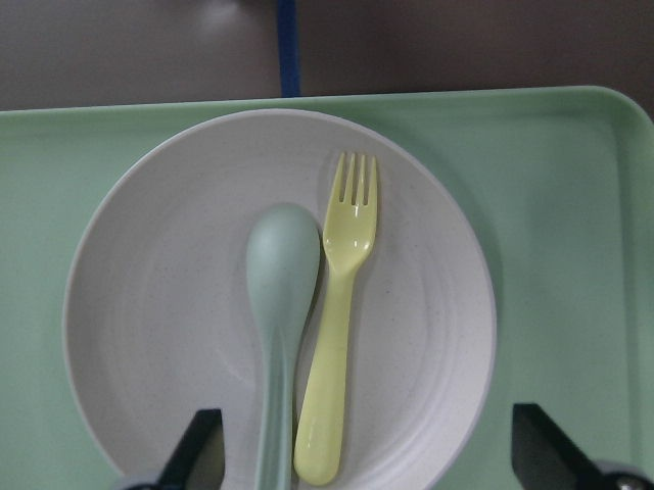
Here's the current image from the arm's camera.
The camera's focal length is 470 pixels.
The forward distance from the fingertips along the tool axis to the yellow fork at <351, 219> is eight centimetres.
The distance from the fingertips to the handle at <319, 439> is eight centimetres.
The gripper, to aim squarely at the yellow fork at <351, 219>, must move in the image up.
